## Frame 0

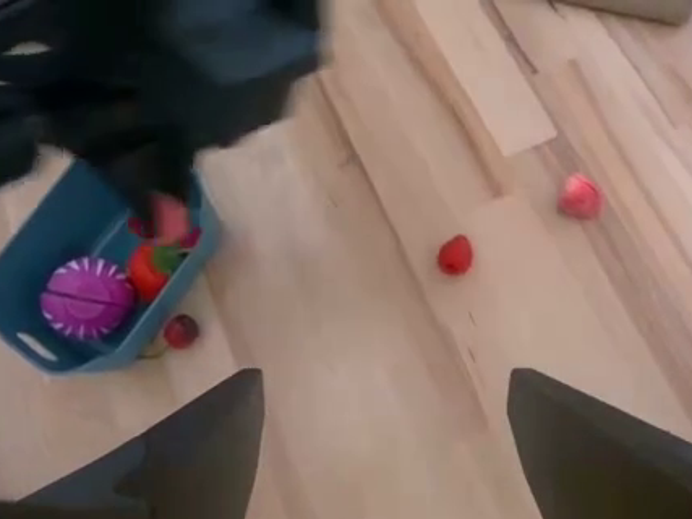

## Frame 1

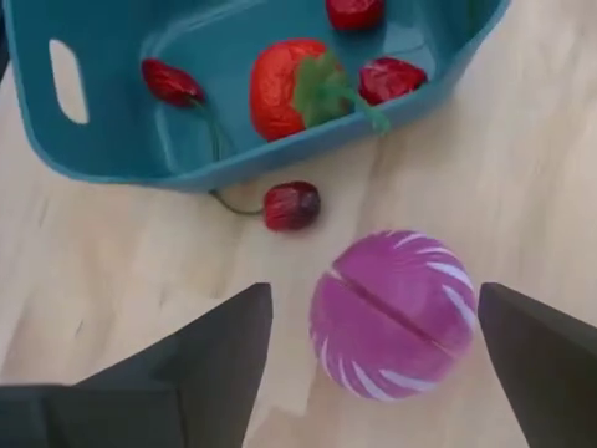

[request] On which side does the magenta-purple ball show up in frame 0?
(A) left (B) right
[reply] (A) left
